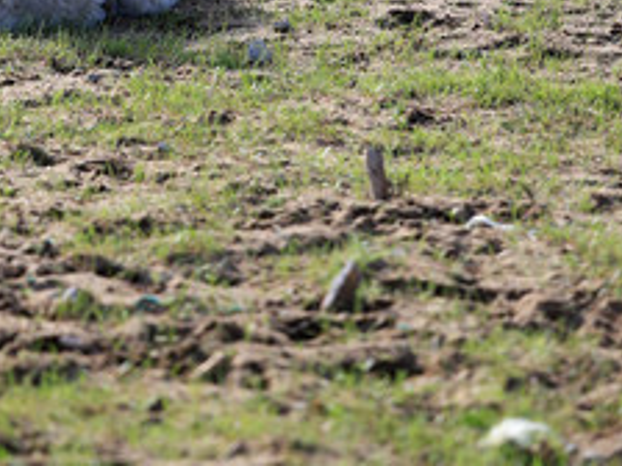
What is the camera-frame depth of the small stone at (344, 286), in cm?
1066.4
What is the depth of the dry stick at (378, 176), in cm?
1193.7
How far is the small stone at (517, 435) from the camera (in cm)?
928.1
